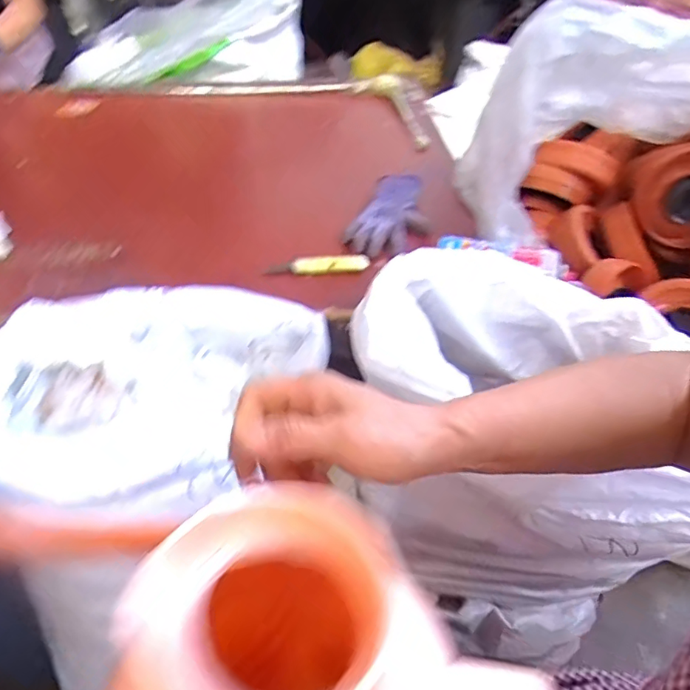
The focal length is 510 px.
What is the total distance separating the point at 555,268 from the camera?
64.9cm

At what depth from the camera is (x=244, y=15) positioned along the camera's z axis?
1.143 metres

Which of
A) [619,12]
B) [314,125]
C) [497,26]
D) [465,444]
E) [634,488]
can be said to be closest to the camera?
[465,444]

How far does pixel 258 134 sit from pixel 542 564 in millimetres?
1188

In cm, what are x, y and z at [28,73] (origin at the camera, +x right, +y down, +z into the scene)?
(-71.6, -61.4, 115.4)

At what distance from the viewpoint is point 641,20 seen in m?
0.570

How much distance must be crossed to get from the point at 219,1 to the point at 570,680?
4.452 feet

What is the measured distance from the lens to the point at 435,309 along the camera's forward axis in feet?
1.914

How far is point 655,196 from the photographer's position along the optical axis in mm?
737

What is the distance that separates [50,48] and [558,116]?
3.746 ft

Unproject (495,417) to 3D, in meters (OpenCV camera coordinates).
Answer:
(0.091, 0.044, 0.309)

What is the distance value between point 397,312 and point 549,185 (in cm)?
47.6

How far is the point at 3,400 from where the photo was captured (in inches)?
20.80

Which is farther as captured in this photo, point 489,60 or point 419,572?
point 489,60

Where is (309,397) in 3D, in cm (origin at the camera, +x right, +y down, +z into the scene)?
(-2.1, 3.0, 29.3)

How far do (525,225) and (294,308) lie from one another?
370 mm

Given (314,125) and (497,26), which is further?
(497,26)

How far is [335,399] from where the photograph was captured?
0.949 ft

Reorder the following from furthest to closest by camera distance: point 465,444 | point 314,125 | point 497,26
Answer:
point 497,26
point 314,125
point 465,444

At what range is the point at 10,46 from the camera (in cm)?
99.8

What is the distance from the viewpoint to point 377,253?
737 millimetres

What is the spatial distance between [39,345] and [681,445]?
2.024 feet

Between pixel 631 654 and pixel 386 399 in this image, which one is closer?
pixel 386 399
